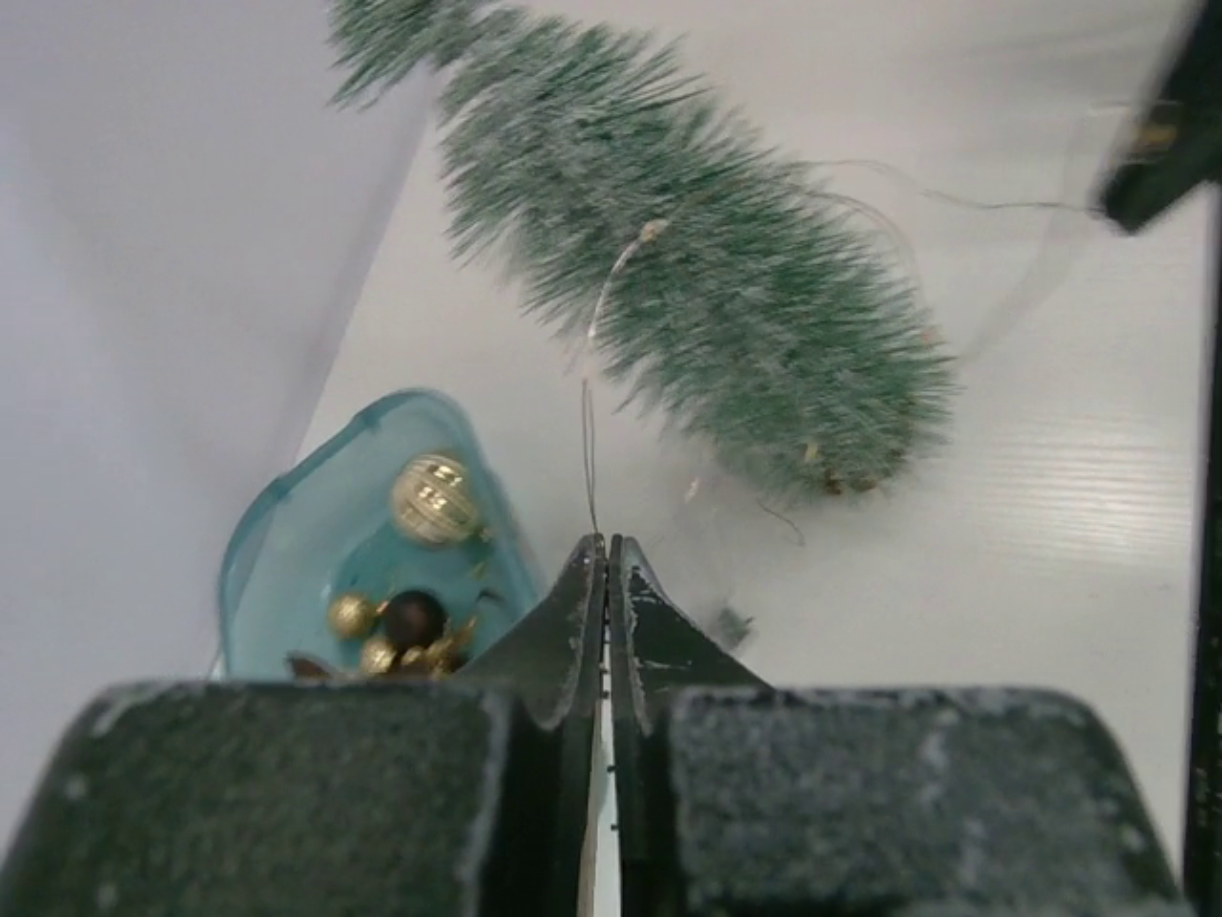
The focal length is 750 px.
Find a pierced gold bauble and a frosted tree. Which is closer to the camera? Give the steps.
Pierced gold bauble: at (434, 511), depth: about 52.7 cm
Frosted tree: at (760, 323), depth: about 28.8 cm
Depths: 28.8 < 52.7
Answer: frosted tree
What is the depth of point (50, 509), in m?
0.572
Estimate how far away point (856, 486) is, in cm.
44.3
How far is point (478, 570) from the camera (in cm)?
56.6
